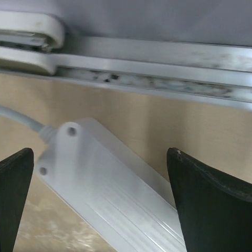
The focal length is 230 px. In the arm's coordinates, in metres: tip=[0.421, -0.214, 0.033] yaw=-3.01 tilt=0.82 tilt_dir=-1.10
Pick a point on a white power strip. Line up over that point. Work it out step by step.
White power strip: pixel (112, 183)
Spot straight below the gripper: (99, 153)
Offset right in the picture ~ 0.010 m
Offset up in the picture ~ -0.018 m
Picture right, in the arm's axes = (cos(yaw), sin(yaw)) = (cos(-3.01), sin(-3.01)) = (-0.991, -0.131)
Picture up, in the arm's axes = (-sin(yaw), cos(yaw)) = (0.131, -0.991)
Move = offset right * picture right + offset up * picture up = 0.010 * (-0.991, -0.131) + (-0.018) * (0.131, -0.991) = (-0.012, 0.017) m
Target = tip + move = (0.421, -0.214) + (-0.012, 0.017) = (0.409, -0.197) m
Length of the move = sqrt((-0.012)**2 + 0.017**2) = 0.021 m
Lined up before moving (within 0.02 m)? 0.021 >= 0.02, so no
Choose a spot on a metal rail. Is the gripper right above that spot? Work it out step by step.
Metal rail: pixel (190, 68)
Spot straight below the gripper: (99, 153)
Offset right in the picture ~ 0.055 m
Offset up in the picture ~ 0.055 m
Picture right, in the arm's axes = (cos(yaw), sin(yaw)) = (cos(-3.01), sin(-3.01)) = (-0.991, -0.131)
Picture up, in the arm's axes = (-sin(yaw), cos(yaw)) = (0.131, -0.991)
Move = offset right * picture right + offset up * picture up = 0.055 * (-0.991, -0.131) + 0.055 * (0.131, -0.991) = (-0.047, -0.062) m
Target = tip + move = (0.421, -0.214) + (-0.047, -0.062) = (0.374, -0.276) m
Length of the move = sqrt((-0.047)**2 + (-0.062)**2) = 0.078 m
Lined up (within 0.02 m)? 0.078 >= 0.02, so no
